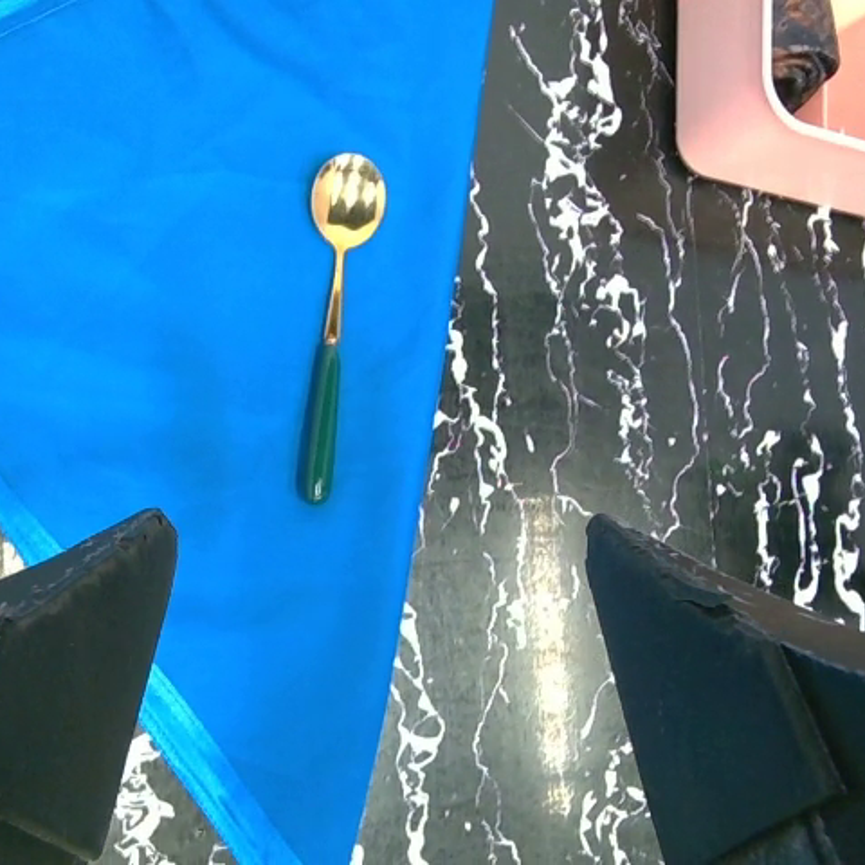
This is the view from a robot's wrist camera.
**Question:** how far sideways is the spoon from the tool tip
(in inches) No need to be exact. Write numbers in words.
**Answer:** Left: one inch

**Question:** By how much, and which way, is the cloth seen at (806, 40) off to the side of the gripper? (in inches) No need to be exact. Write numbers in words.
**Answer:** Right: nine inches

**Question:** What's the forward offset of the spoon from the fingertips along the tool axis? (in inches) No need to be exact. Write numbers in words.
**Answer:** Ten inches

